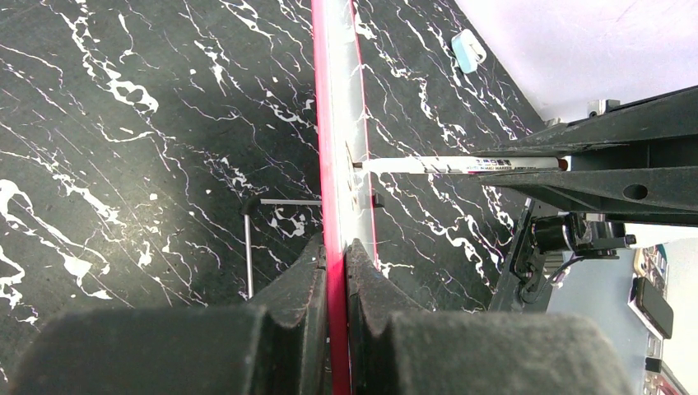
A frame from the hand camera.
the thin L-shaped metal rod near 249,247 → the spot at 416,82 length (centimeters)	35.5
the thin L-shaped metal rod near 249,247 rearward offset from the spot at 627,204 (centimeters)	16.3
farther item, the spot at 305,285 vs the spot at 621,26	spot at 621,26
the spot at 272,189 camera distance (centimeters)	38.4
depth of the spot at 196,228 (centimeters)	33.6
